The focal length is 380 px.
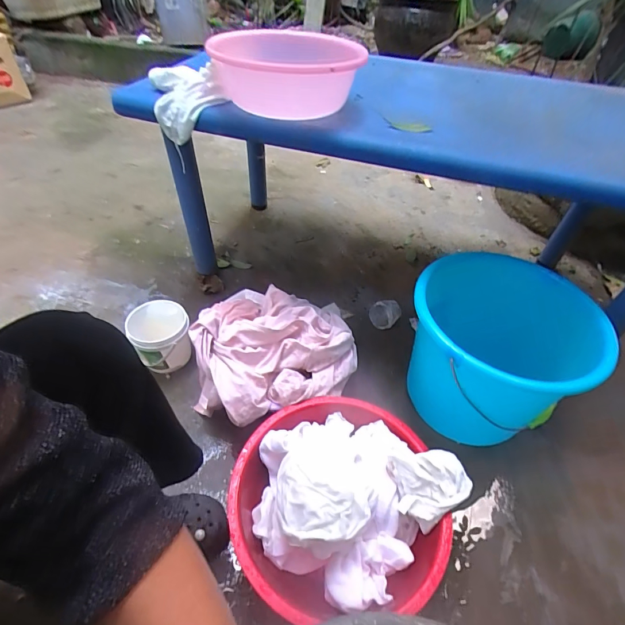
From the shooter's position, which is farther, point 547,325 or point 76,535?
point 547,325

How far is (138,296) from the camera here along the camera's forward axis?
1032mm

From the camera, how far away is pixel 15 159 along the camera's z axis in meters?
1.417

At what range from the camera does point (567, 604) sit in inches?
23.31

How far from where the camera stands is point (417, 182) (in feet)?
5.135

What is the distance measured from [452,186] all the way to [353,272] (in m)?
0.716

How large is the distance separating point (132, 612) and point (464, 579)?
0.565m

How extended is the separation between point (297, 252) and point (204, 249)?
0.296 metres

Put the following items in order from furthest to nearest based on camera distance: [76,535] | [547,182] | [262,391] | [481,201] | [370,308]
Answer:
[481,201], [370,308], [262,391], [547,182], [76,535]

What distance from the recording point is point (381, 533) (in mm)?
596

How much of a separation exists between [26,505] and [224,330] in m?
0.537

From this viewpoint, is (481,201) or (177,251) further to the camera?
(481,201)

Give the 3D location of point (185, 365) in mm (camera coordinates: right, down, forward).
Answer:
(-292, 122, 867)

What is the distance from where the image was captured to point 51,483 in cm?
22.0

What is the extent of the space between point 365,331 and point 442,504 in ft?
1.562

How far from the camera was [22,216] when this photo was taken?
1126mm

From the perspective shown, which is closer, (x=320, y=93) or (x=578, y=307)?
(x=320, y=93)

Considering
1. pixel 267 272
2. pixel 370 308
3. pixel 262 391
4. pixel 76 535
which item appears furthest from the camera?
pixel 267 272

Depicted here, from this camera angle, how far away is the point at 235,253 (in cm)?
115.2

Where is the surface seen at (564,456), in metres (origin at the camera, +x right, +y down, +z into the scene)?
(0.515, 0.295, 0.769)

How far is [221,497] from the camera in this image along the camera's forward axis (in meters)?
0.678

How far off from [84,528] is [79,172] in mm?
1533

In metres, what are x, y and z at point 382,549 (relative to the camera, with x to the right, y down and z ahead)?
(0.109, 0.366, 0.580)
